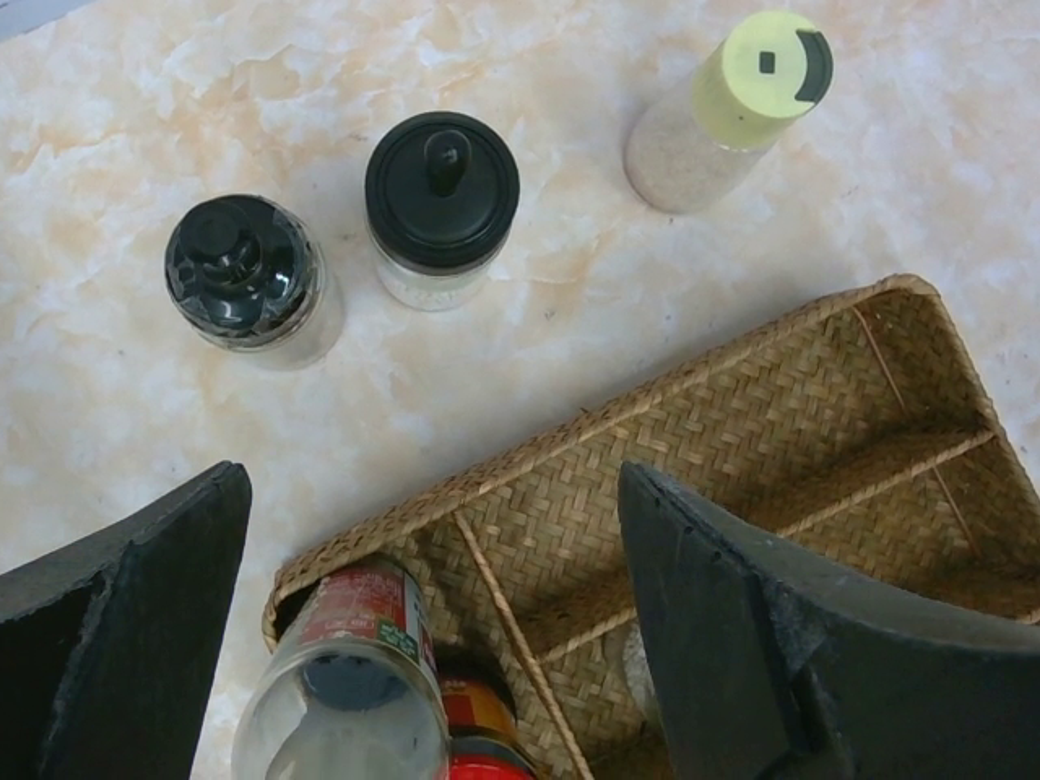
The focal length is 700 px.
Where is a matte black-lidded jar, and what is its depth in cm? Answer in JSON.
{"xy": [441, 171], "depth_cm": 24.9}
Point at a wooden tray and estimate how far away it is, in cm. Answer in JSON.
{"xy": [823, 423], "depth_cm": 38.8}
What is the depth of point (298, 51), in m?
0.390
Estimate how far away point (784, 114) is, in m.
0.286
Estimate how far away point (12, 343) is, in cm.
37.6
